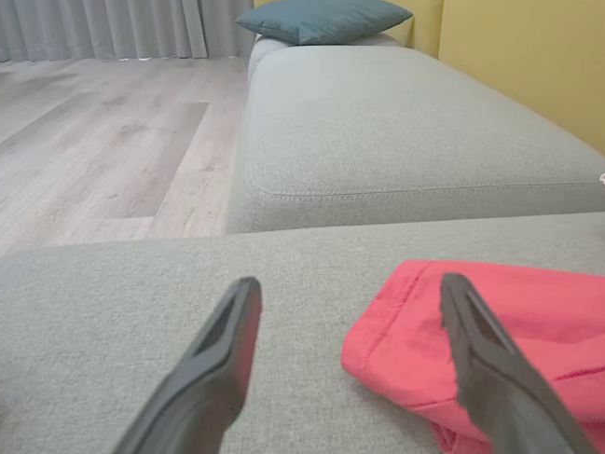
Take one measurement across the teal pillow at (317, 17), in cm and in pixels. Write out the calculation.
True size: about 63.9 cm
Endpoints: (238, 17), (408, 17)
Size in the image = 408 - 238 = 170 px
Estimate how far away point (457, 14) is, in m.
1.344
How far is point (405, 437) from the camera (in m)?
0.213
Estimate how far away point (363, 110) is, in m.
0.752
